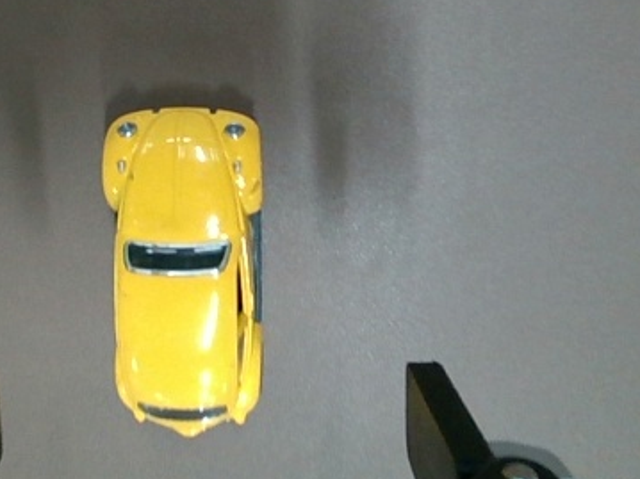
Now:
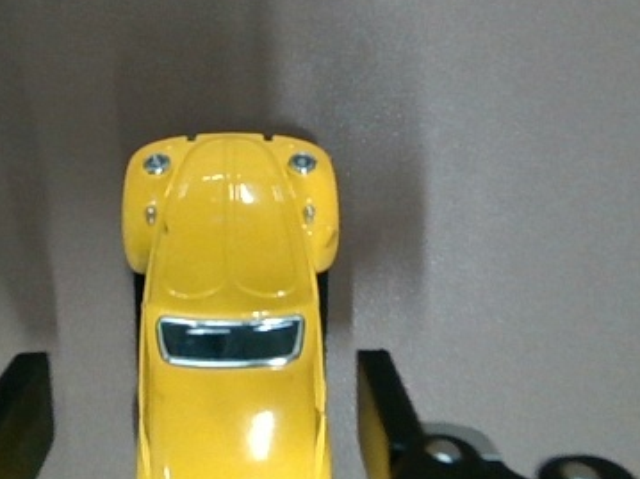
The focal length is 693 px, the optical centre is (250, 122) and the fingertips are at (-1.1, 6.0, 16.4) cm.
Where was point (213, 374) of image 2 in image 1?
[163, 281]
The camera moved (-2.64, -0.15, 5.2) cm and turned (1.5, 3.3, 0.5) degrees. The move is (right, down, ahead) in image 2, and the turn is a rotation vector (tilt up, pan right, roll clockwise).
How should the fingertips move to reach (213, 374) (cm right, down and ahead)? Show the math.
Same point in image 1: (163, 281)
Lens distortion: small
Without the rotation = (163, 281) rotated by (-1.5, -3.3, -0.5) degrees = (123, 303)
Parallax in x = 123 - 213 = -90 px
Pixels from centre = 123 - 250 = -127 px
Depth = (focal length * move right - pixels from centre * move ahead) / parallax = (693 * (-2.64) - (-127) * 5.2) / (-90) = (-1829.52 - (-660.4)) / (-90) = -1169.12 / (-90) = 13.0 cm
Right of the camera = (x - centre x) * depth / focal length = (213 - 250) * 13.0 / 693 = -0.7 cm
Down from the camera = (y - centre y) * depth / focal length = (374 - 122) * 13.0 / 693 = 4.7 cm
From the fingertips = (right, down, depth) - fingertips = (-0.7, 4.7, 13.0) - (-1.1, 6.0, 16.4) = (0.4, -1.3, -3.4) cm
If I closed now, would that point be between the fingertips? maybe
